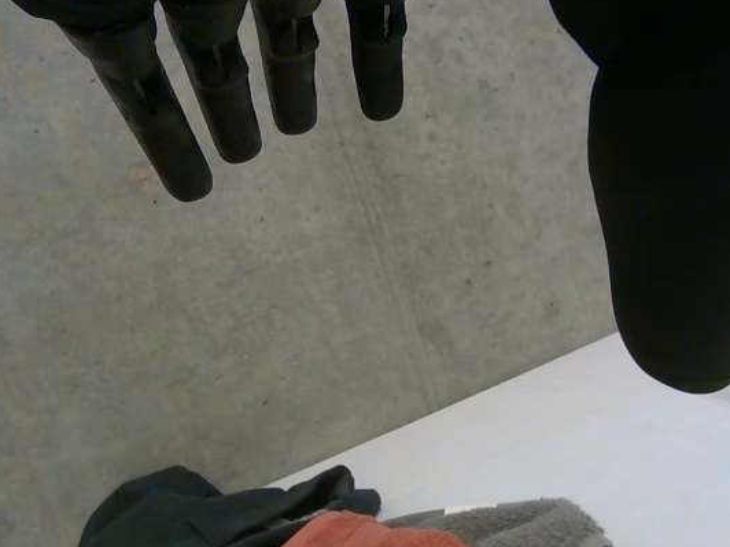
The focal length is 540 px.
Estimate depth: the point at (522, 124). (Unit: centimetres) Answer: ~75 cm.
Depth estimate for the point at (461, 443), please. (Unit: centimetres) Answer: ~61 cm.
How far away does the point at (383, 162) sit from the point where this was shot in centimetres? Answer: ~71 cm.
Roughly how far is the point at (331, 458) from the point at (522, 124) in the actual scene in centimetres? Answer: ~52 cm.
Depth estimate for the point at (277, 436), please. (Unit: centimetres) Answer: ~69 cm.
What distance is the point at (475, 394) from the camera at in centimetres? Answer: ~74 cm.
